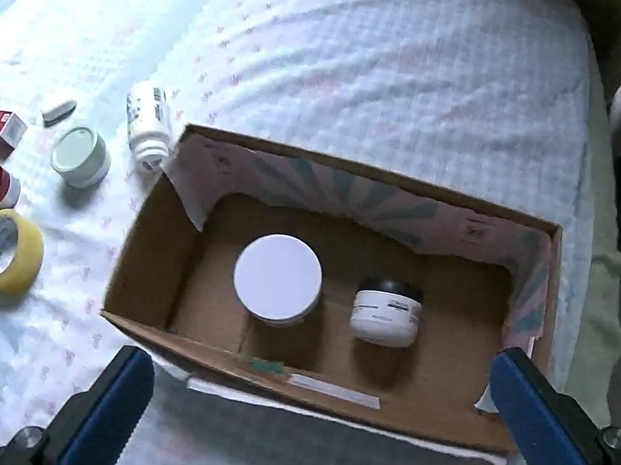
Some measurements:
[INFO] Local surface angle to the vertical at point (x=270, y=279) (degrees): 88
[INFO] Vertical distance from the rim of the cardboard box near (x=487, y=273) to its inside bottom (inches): 4
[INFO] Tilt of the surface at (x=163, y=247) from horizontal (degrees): 79
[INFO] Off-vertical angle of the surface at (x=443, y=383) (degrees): 86
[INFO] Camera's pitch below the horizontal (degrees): 68
